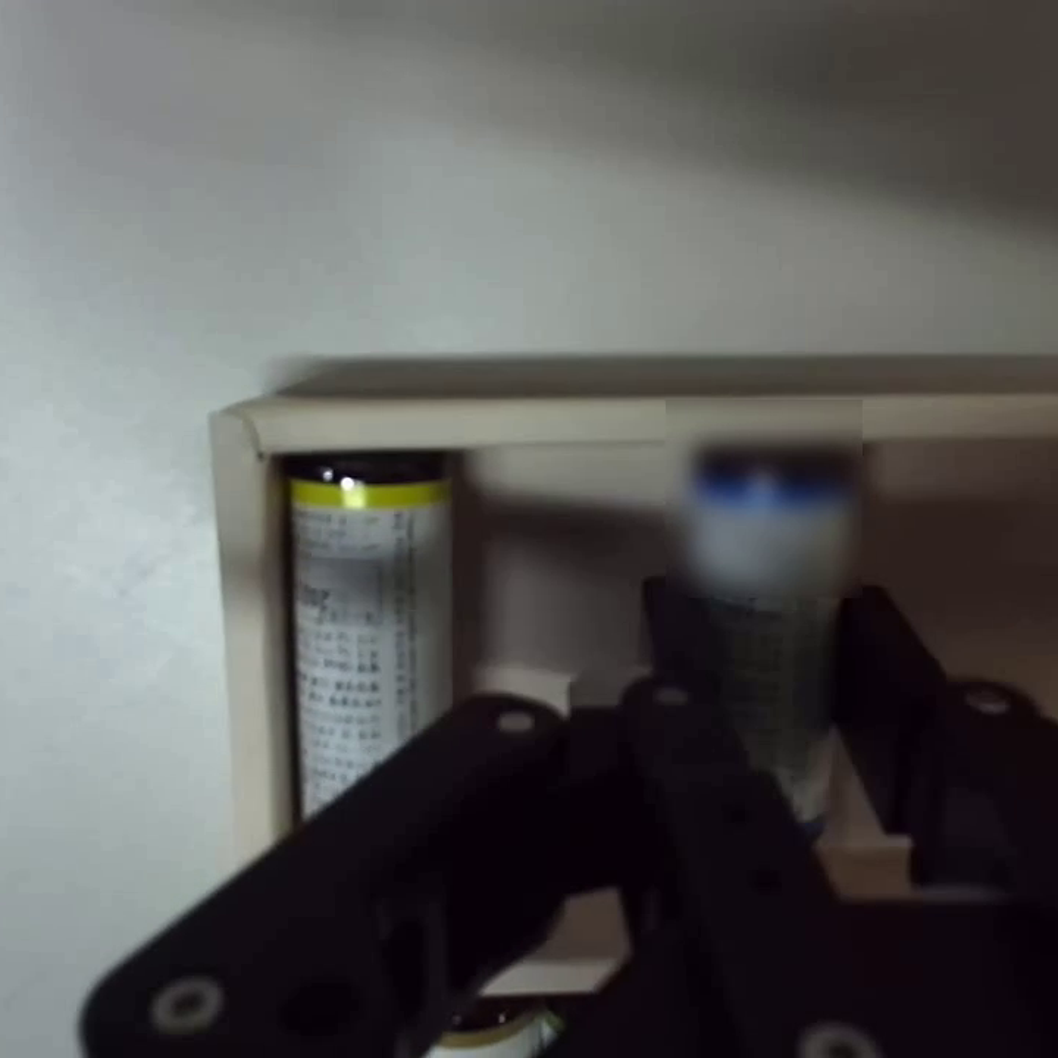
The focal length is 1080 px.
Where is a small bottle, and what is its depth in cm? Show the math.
Location: (371, 497)
Edges: (295, 637), (450, 631)
Span in pixels = √((450 − 295)² + (637 − 631)²) = 155 px
Real span ≈ 2.3 cm
Distance from the camera = focal length × real span ÷ span in pixels = 1080 × 2.3 ÷ 155 = 16.0 cm
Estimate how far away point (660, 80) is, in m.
0.166
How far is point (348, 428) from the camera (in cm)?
15.4
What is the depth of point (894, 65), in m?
0.167
